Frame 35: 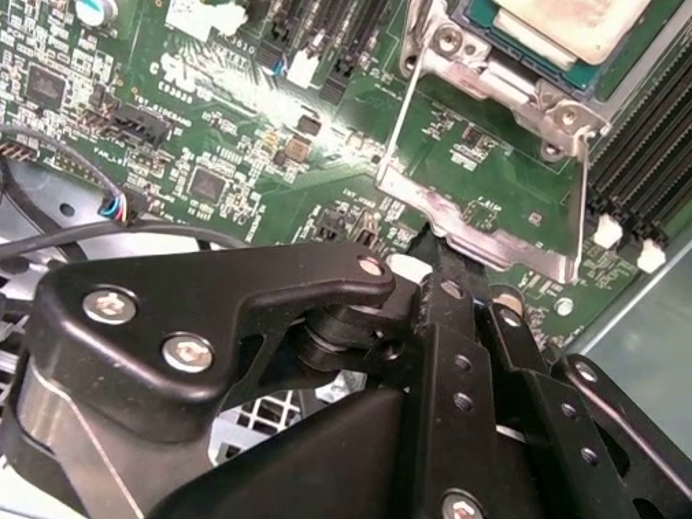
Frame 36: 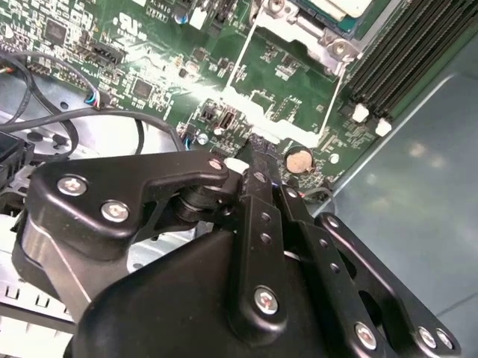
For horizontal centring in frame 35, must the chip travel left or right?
right
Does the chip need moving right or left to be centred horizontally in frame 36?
right
